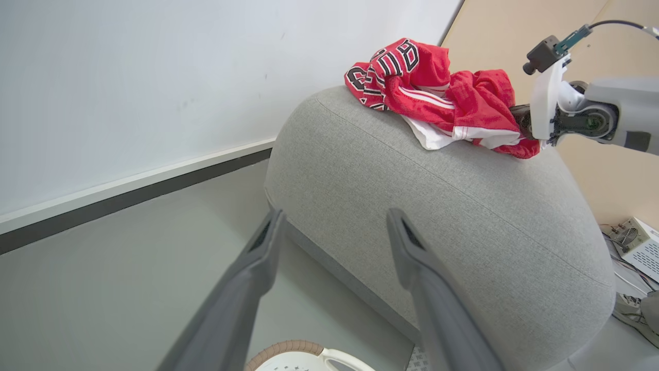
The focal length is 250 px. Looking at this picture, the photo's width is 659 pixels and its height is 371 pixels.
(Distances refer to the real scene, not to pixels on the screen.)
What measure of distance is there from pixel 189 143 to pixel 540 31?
1653 mm

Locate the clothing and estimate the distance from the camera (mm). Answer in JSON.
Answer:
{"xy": [437, 96], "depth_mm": 392}

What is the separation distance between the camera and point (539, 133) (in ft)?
1.100

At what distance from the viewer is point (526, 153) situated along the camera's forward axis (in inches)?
14.97

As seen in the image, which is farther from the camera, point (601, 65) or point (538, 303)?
point (601, 65)

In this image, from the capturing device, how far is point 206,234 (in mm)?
525

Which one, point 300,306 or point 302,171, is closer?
point 302,171

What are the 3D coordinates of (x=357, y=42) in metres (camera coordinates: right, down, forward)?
(0.086, -0.498, 0.795)

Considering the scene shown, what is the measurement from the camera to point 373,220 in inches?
14.72

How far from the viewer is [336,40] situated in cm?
71.3

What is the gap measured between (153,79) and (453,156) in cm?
49.4

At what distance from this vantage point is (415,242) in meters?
0.086

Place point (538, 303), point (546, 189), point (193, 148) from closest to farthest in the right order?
point (538, 303) → point (546, 189) → point (193, 148)

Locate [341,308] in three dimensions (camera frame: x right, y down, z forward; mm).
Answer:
(23, 226, 506)

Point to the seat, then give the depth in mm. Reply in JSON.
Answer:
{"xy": [463, 216], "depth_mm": 325}

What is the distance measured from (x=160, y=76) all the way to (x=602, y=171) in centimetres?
197.1

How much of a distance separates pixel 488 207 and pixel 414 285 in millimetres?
305

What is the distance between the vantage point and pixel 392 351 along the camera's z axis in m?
0.477

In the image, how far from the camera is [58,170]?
36.6 cm
